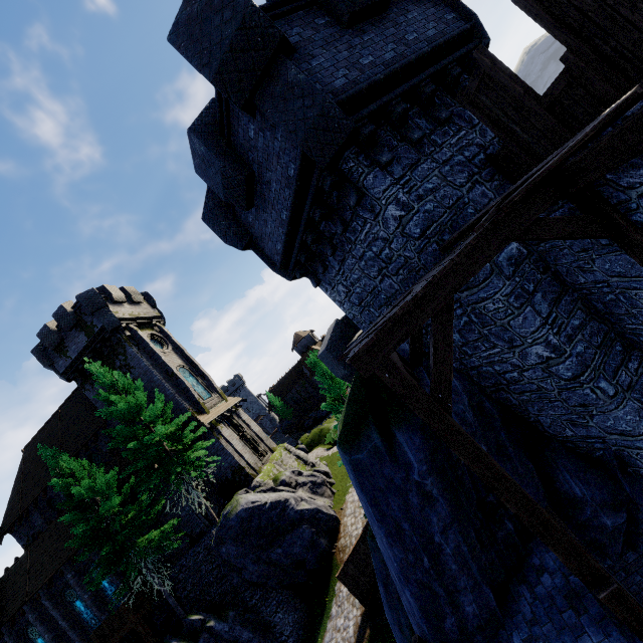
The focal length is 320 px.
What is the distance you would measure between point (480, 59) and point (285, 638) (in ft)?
90.3

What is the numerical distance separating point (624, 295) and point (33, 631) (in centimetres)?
4166

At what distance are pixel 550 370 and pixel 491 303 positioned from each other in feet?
5.38

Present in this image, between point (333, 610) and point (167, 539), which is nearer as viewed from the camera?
point (333, 610)

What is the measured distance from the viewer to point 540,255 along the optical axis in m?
6.07

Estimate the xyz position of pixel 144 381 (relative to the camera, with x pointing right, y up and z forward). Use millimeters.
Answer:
(-14211, -4791, 25766)

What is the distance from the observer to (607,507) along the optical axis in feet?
20.7

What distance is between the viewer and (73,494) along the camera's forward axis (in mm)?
19797

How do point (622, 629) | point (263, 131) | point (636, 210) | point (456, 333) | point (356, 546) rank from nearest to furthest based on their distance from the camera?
point (636, 210)
point (622, 629)
point (263, 131)
point (456, 333)
point (356, 546)

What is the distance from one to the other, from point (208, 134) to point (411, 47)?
4792 mm

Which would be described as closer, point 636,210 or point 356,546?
point 636,210

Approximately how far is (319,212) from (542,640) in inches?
327

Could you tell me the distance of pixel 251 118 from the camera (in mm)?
6414

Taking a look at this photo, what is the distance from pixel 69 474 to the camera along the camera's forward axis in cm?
1997

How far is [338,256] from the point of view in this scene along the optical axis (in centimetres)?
841

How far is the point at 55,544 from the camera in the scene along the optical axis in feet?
81.4

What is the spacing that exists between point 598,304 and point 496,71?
170 inches

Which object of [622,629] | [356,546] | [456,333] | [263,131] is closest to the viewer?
[622,629]

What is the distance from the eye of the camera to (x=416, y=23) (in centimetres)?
690

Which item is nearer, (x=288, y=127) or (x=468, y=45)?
(x=288, y=127)

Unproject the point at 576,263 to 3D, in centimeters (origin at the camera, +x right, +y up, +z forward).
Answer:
(426, 97, 538)

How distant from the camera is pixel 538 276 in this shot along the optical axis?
6.02 m

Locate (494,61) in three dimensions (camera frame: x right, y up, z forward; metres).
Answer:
(2.61, 3.91, 4.84)
